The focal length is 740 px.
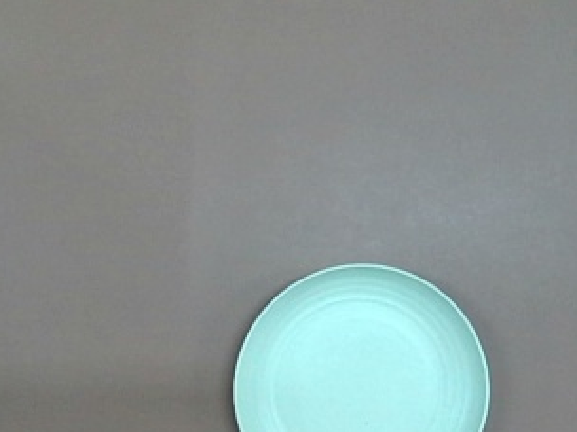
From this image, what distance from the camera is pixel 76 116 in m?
0.68

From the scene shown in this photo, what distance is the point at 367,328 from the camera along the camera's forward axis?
658 mm

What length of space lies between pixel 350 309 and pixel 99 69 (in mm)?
315

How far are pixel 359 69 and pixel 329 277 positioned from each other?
0.624 feet

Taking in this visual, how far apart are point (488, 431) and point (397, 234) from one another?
0.651 feet

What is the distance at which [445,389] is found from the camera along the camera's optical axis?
0.65 metres

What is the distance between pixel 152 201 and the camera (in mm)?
673

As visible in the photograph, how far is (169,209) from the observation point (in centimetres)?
67.2

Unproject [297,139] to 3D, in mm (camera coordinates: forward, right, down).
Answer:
(679, 7, -67)

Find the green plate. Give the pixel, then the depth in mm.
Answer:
[361,391], 652 mm

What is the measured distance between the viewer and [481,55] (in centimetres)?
68.6

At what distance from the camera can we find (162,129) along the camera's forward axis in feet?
2.23

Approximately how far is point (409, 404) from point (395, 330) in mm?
68

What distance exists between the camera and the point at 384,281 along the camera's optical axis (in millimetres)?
659

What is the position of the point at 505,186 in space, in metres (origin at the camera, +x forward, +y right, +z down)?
(0.675, 0.196, -0.025)
